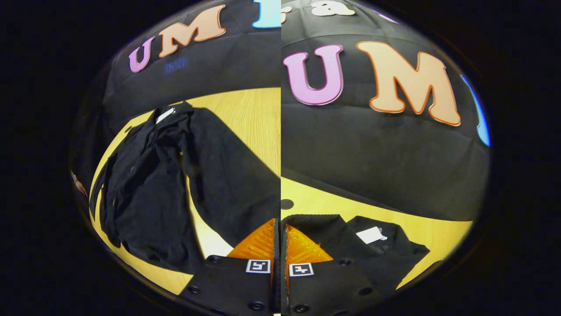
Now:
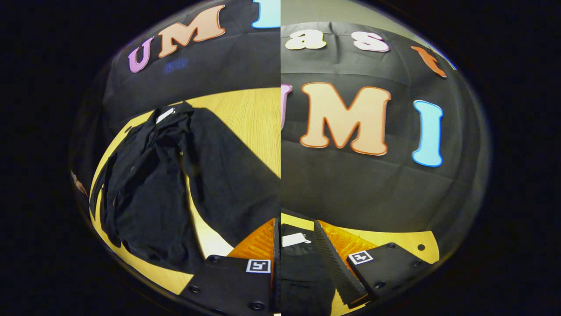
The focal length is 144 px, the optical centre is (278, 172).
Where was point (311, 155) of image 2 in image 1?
[383, 122]
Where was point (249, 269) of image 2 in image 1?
on the gripper
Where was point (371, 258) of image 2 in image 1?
on the gripper
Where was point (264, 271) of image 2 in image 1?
on the gripper
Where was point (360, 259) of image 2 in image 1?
on the gripper
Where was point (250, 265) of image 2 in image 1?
on the gripper
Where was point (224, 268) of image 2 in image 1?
on the gripper
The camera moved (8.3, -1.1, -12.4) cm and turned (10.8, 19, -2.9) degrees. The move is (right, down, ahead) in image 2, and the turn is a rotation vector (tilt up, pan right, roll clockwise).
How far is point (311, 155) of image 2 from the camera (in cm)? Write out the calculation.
Same point in image 1: (383, 122)
Lens distortion: too large to triangulate
Depth by eye: about 59.1 cm
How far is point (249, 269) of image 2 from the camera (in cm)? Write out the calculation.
Same point in image 1: it moves with the camera, so can't triangulate
Depth by eye: about 5.3 cm
